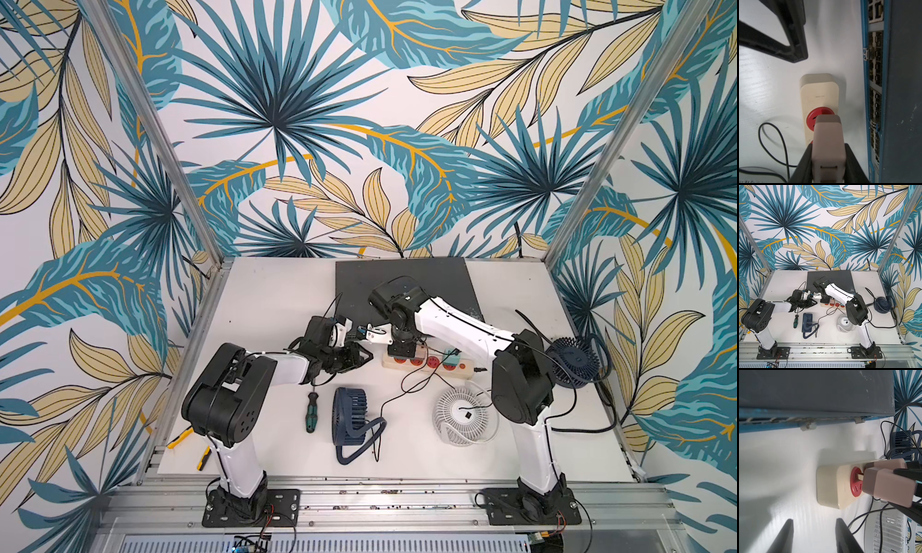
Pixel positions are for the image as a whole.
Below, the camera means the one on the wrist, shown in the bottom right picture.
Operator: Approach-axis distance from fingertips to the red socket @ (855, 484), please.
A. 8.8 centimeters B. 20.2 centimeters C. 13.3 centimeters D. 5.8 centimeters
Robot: D
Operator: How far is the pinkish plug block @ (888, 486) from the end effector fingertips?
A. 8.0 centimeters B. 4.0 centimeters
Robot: A
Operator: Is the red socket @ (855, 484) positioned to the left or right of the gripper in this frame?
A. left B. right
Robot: B
